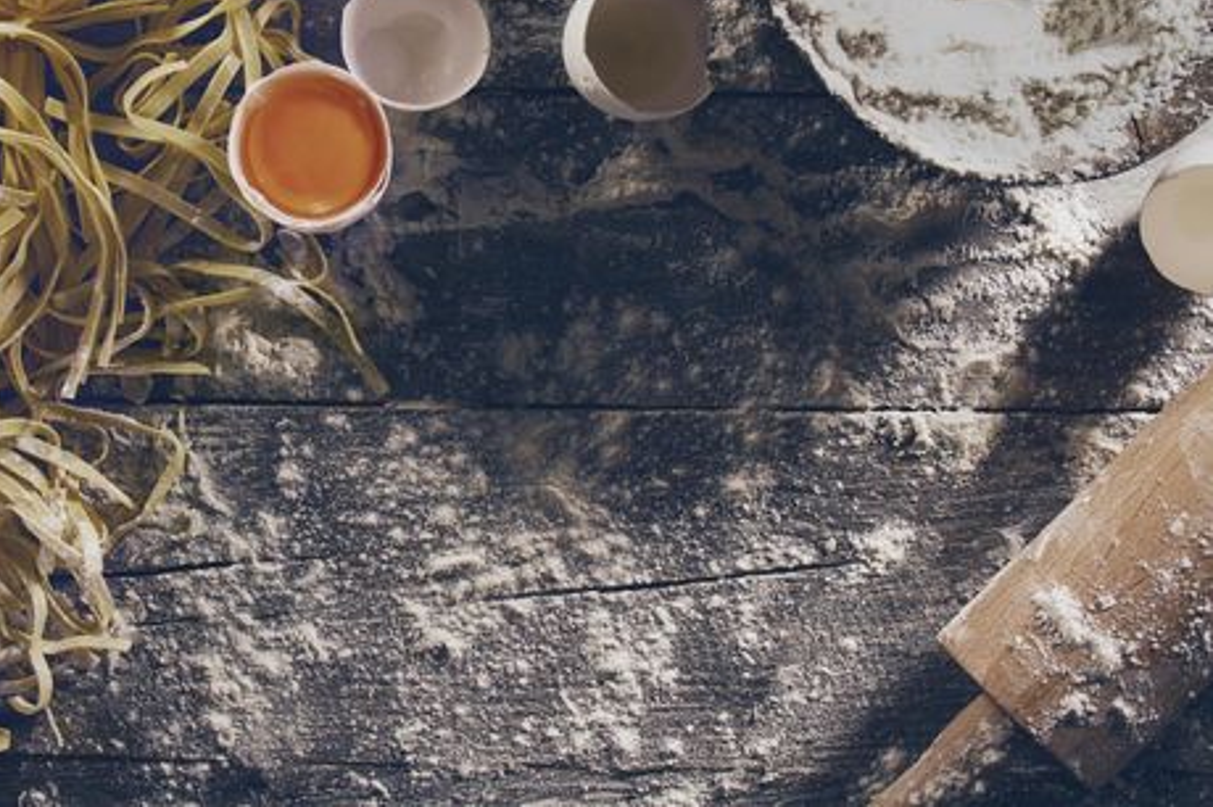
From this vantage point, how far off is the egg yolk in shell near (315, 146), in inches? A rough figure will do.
It's roughly 25 inches from the lens.
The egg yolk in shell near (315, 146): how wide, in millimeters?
Looks like 40 millimeters.
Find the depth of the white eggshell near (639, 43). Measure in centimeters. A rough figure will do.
It's roughly 63 centimeters from the lens.
